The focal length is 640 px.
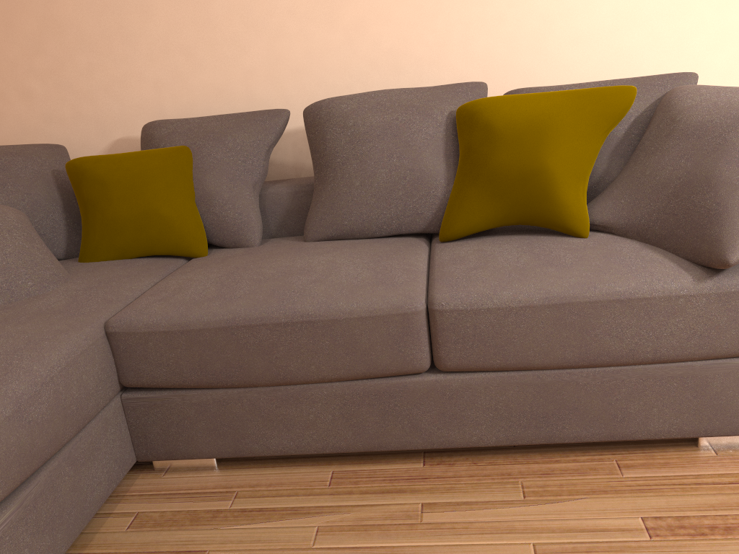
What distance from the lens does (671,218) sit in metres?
1.90

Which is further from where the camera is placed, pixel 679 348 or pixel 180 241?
pixel 180 241

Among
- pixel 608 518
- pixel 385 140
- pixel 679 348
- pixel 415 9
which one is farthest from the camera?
pixel 415 9

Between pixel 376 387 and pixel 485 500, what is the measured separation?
0.44 meters

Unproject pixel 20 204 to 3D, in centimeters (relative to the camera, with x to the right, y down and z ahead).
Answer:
(-144, -30, 265)

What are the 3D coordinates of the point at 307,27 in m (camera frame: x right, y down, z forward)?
(-0.29, -1.17, 3.01)

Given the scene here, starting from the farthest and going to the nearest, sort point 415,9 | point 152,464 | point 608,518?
point 415,9, point 152,464, point 608,518

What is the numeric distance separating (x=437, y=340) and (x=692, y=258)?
0.76m

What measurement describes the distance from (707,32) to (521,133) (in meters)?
1.31

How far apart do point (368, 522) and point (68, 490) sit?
32.3 inches

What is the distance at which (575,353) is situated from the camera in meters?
1.82

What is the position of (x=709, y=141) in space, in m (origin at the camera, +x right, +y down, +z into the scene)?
(1.00, -0.40, 1.88)

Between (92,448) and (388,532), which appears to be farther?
(92,448)

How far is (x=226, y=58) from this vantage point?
10.1ft

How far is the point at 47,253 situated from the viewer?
2.38 metres

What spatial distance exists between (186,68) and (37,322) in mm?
1642

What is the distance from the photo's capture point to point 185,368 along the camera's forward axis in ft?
6.45

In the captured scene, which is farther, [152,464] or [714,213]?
[152,464]

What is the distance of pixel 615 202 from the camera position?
6.87 feet

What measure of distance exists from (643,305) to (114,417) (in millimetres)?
1605

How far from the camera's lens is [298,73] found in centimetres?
307

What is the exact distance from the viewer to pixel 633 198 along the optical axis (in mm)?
2041

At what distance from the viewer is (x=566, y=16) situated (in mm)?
2877
